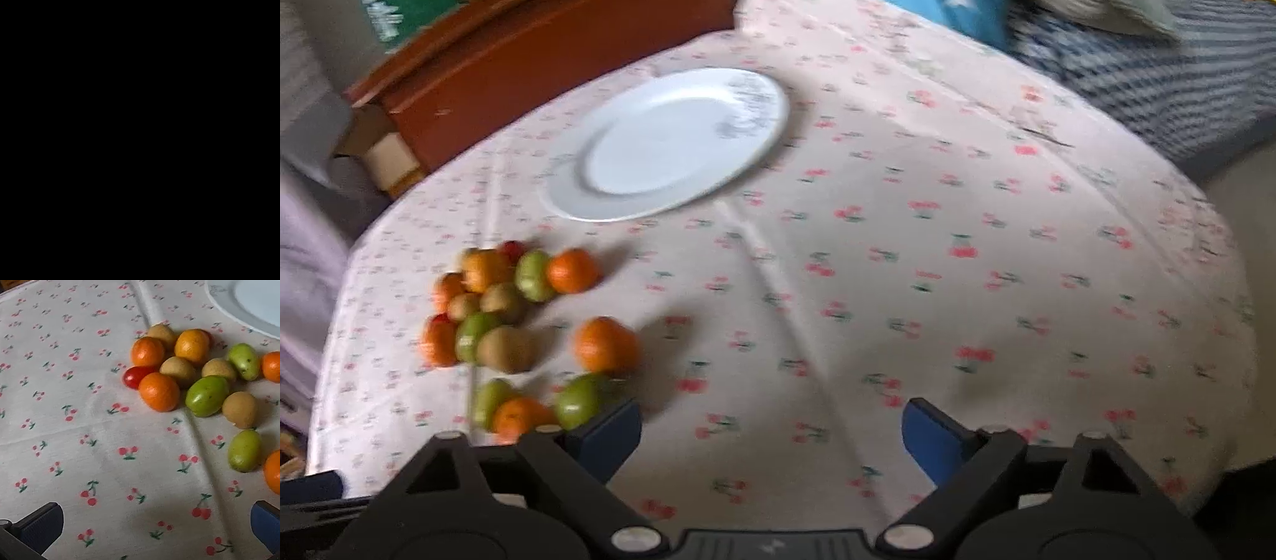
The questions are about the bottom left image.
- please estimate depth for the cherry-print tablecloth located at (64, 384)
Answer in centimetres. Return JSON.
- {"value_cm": 25.6}
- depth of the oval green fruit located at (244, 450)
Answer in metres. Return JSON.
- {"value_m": 0.184}
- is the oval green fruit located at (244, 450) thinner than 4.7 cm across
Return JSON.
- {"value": true}
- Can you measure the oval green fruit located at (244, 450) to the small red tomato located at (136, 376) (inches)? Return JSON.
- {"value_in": 4.2}
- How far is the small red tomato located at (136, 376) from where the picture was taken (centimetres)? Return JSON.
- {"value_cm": 23.4}
